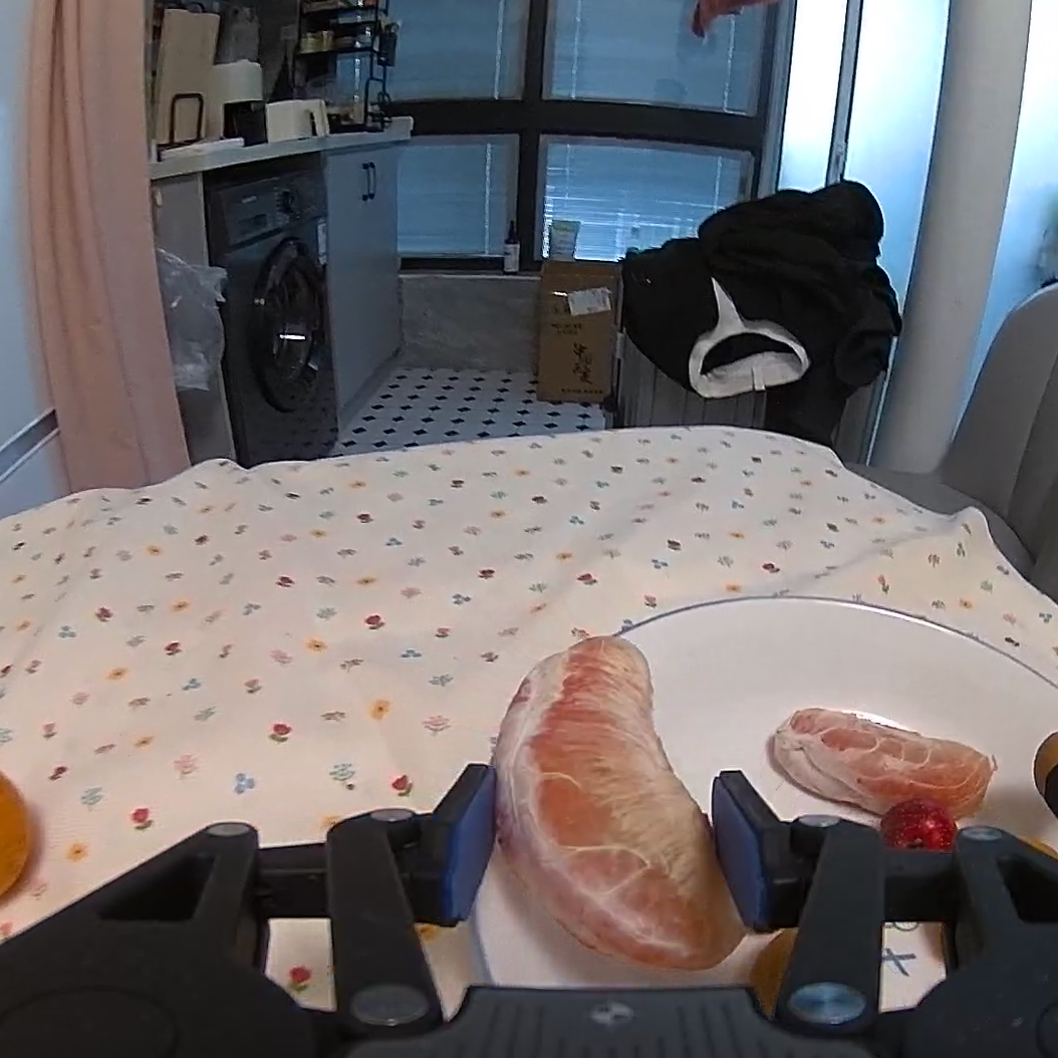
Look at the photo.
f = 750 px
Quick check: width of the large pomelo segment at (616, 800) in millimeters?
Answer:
38
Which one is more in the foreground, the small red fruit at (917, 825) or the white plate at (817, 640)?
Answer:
small red fruit
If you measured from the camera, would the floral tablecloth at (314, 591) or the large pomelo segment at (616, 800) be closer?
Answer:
large pomelo segment
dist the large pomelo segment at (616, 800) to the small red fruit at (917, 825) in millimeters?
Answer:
106
